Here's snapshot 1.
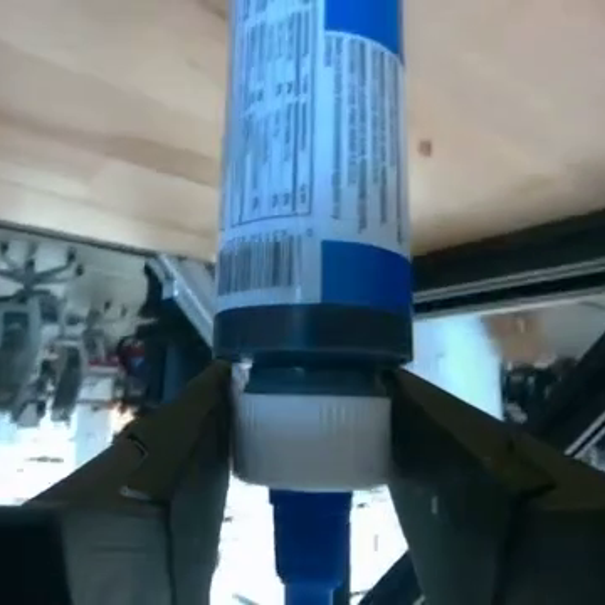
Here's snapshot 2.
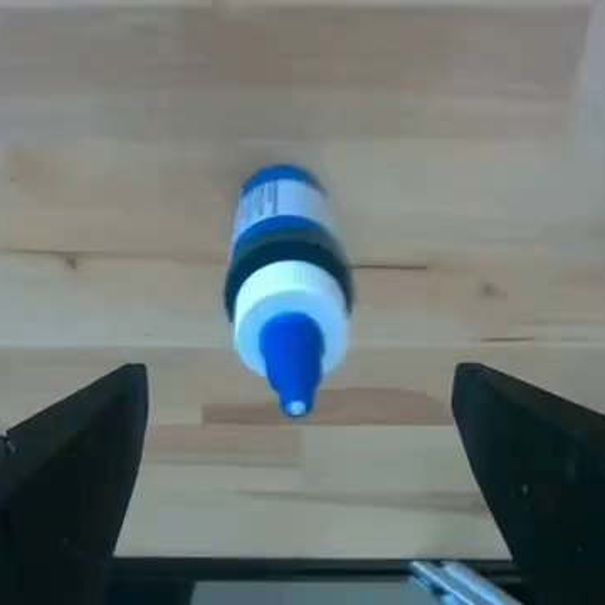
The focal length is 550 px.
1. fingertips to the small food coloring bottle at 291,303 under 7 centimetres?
Yep
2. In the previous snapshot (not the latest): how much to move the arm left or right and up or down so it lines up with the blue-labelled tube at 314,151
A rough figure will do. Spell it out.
Left: zero centimetres / up: five centimetres
